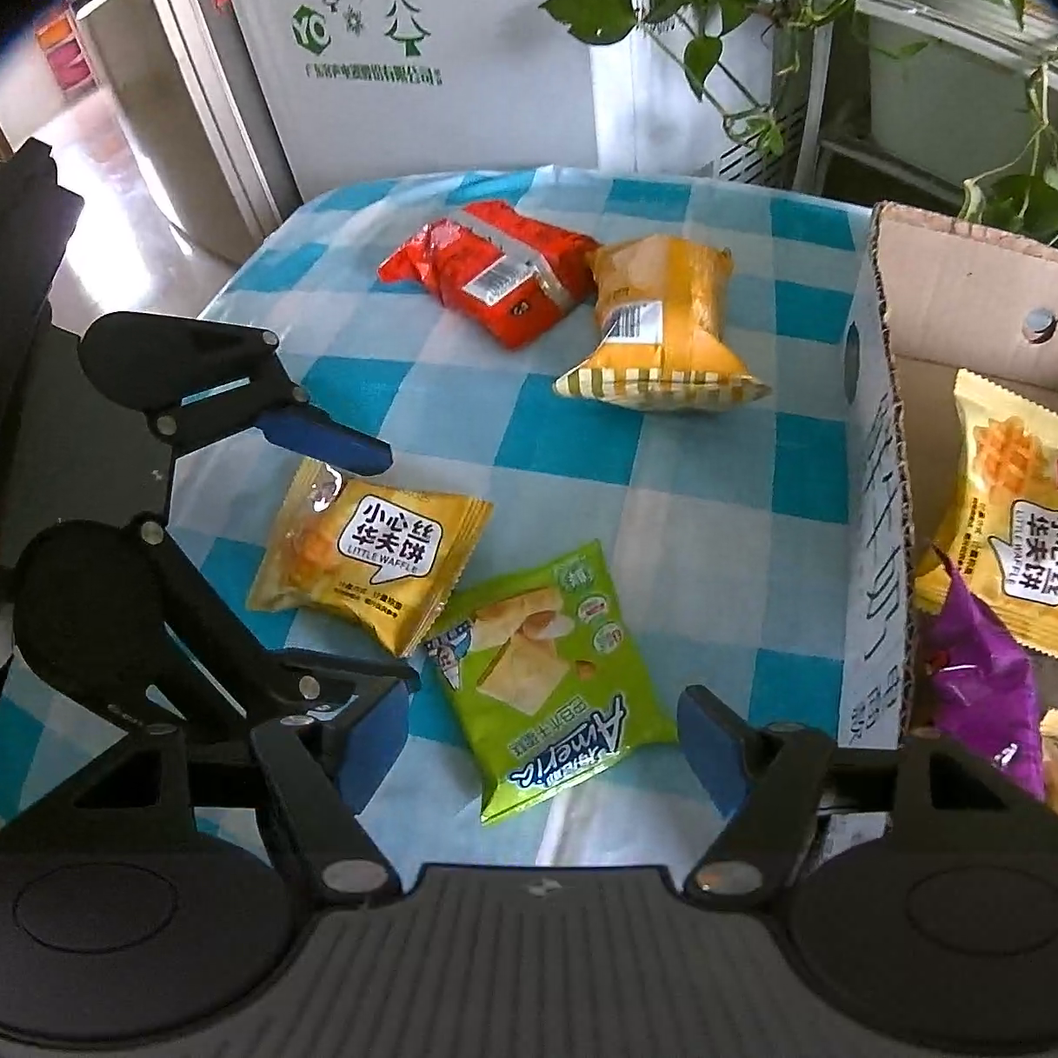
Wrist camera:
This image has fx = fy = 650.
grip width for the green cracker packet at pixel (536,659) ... 6.1 centimetres
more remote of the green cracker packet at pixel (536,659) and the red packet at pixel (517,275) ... the red packet
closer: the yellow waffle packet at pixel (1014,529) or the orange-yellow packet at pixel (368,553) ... the yellow waffle packet
